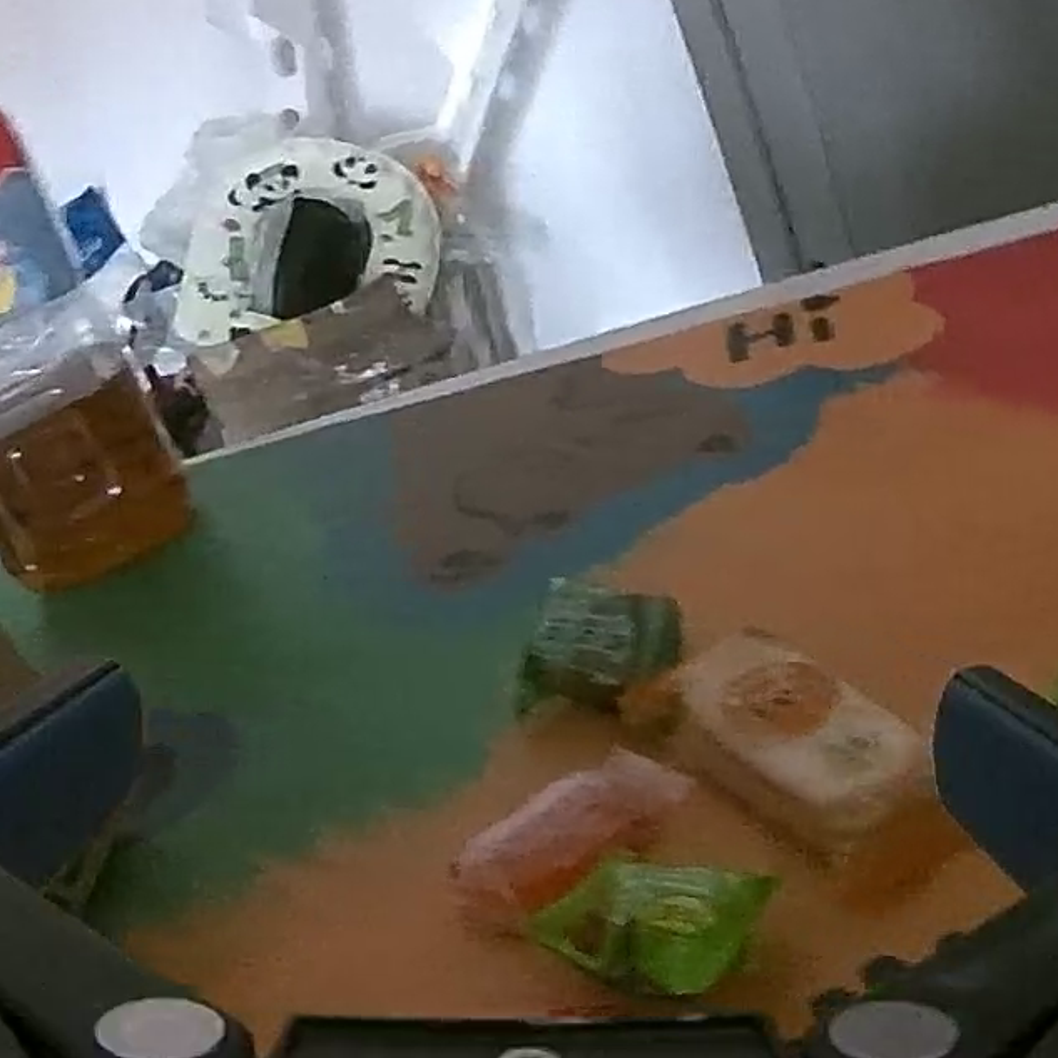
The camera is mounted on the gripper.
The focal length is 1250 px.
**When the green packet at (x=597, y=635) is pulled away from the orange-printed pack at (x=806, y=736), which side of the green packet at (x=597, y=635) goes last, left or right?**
Right.

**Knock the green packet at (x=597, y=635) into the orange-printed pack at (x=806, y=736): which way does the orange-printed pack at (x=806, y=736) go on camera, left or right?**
Right.

